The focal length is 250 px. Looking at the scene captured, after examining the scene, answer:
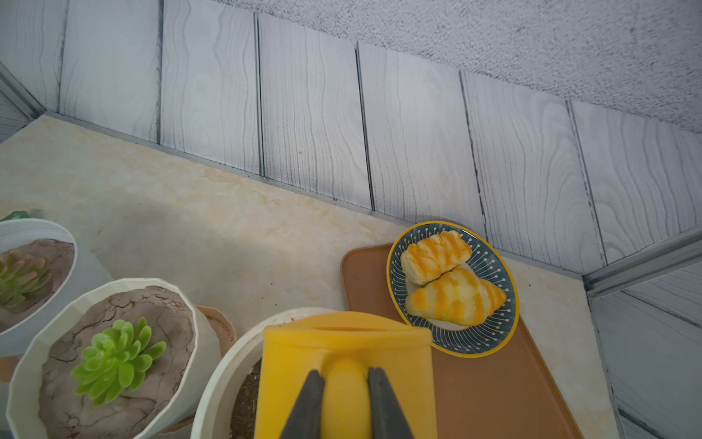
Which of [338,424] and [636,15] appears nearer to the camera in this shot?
[338,424]

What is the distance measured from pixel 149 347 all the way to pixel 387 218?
1.218ft

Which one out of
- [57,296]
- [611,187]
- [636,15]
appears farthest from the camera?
[611,187]

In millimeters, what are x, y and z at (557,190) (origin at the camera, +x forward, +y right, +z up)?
(415, 358, 69)

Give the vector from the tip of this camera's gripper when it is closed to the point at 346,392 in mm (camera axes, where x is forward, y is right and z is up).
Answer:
(-20, 0, 5)

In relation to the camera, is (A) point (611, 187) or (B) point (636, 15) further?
(A) point (611, 187)

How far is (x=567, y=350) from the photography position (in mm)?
389

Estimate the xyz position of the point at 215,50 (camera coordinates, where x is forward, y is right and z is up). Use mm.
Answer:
(389, -207, 271)

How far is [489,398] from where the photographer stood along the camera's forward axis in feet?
1.116

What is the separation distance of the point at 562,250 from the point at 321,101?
0.479 m

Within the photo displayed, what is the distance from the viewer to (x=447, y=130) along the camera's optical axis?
0.408 meters

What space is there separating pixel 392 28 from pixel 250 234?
0.371 metres

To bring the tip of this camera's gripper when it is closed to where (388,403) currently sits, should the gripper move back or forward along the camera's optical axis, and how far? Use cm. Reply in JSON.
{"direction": "back", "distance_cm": 2.3}

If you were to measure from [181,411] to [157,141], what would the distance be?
47.9cm

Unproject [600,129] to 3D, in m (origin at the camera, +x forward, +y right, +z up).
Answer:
(0.402, 0.416, 0.160)

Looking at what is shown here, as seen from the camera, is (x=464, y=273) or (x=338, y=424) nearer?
(x=338, y=424)

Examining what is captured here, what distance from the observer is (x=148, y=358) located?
213 mm

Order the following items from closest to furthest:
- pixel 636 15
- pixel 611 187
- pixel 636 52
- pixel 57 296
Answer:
1. pixel 57 296
2. pixel 636 15
3. pixel 636 52
4. pixel 611 187

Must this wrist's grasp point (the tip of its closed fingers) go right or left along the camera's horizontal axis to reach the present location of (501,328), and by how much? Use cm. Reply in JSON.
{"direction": "right", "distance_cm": 22.7}

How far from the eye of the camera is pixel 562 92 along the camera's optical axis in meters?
0.394

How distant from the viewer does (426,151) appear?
416 mm

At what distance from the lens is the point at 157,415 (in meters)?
0.207

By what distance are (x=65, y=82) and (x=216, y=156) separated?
29.5cm

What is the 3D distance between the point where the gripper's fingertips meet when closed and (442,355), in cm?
32.2

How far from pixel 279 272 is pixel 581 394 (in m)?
0.484

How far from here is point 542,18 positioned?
323 millimetres

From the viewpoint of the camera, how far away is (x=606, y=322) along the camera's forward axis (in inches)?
16.49
